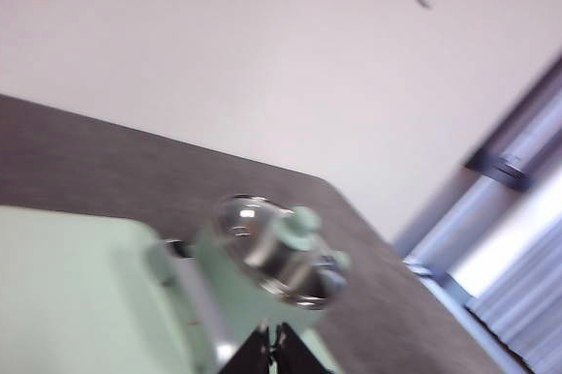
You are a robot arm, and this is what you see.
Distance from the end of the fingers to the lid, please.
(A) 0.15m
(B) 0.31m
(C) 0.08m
(B)
